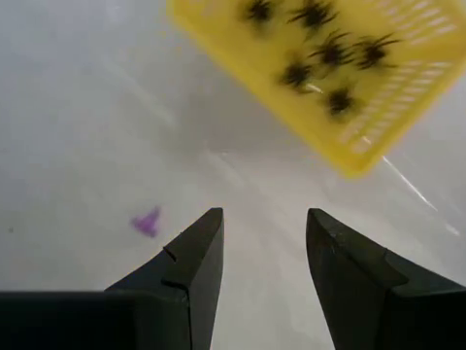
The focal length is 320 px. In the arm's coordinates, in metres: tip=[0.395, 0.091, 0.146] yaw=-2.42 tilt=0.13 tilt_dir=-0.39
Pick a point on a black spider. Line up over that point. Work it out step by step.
Black spider: pixel (372, 45)
Where the gripper would land: (266, 153)
Gap right in the picture ≈ 0.074 m
Gap up in the picture ≈ 0.080 m
Picture right, in the arm's axes = (cos(yaw), sin(yaw)) = (cos(-2.42), sin(-2.42)) = (-0.751, -0.661)
Picture up, in the arm's axes = (-sin(yaw), cos(yaw)) = (0.661, -0.751)
Move = gap right × picture right + gap up × picture up = 0.074 × (-0.751, -0.661) + 0.080 × (0.661, -0.751) = (-0.003, -0.109) m
Goal = tip + move = (0.395, 0.091) + (-0.003, -0.109) = (0.392, -0.018) m
Length of the move = √((-0.003)² + (-0.109)²) = 0.109 m
Already lined up (within 0.02 m)? 0.109 ≥ 0.02, so no
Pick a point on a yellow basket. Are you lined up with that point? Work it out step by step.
Yellow basket: pixel (436, 29)
Where the gripper would land: (266, 153)
Gap right in the picture ≈ 0.103 m
Gap up in the picture ≈ 0.085 m
Picture right, in the arm's axes = (cos(yaw), sin(yaw)) = (cos(-2.42), sin(-2.42)) = (-0.751, -0.661)
Picture up, in the arm's axes = (-sin(yaw), cos(yaw)) = (0.661, -0.751)
Move = gap right × picture right + gap up × picture up = 0.103 × (-0.751, -0.661) + 0.085 × (0.661, -0.751) = (-0.021, -0.132) m
Goal = tip + move = (0.395, 0.091) + (-0.021, -0.132) = (0.374, -0.041) m
Length of the move = √((-0.021)² + (-0.132)²) = 0.134 m
Lined up (within 0.02 m)? 0.134 ≥ 0.02, so no
